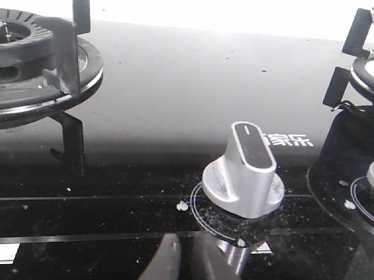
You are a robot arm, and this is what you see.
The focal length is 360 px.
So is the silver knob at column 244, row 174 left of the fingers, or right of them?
right
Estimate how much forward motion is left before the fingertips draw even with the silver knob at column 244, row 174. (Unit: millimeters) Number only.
54
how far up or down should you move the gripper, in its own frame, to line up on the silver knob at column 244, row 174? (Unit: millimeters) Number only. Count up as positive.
+7
